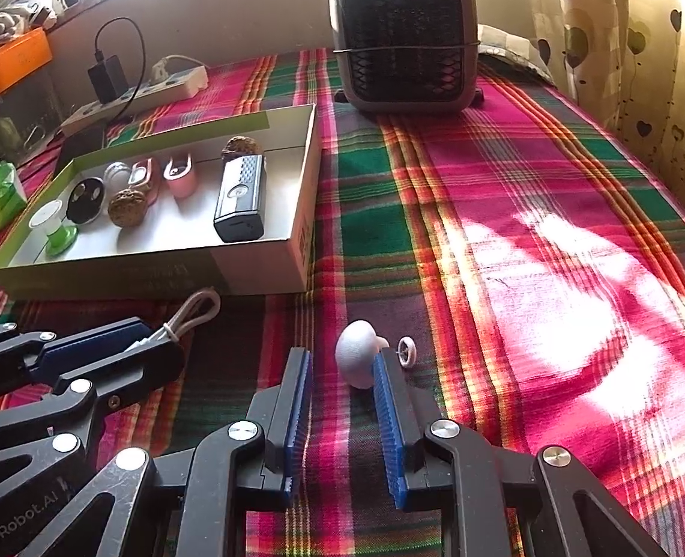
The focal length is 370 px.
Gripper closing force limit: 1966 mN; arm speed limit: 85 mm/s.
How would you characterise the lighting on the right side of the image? Bright, overexposed patches of sunlight
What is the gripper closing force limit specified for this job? The gripper closing force limit is 1966 mN.
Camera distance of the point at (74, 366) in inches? 5
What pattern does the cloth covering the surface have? A multicoloured plaid pattern
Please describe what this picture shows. Black robotic grippers with blue pads are positioned near a small white object on a cloth-covered surface, with an open box of assorted small items and a dark appliance with a grille behind them.
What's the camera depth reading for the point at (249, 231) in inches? 8
